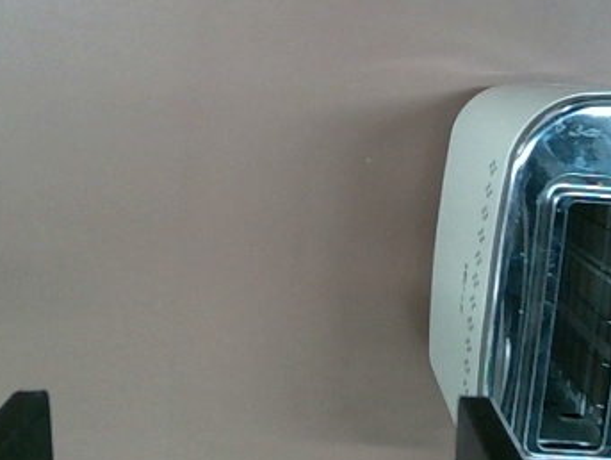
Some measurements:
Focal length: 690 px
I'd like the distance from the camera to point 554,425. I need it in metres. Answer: 0.402 metres
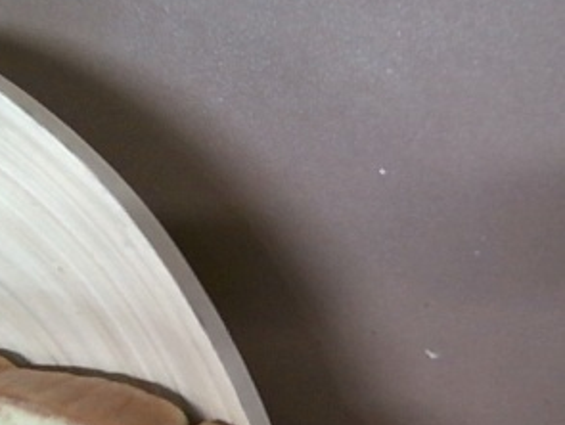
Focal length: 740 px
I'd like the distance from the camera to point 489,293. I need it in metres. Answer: 0.175 metres
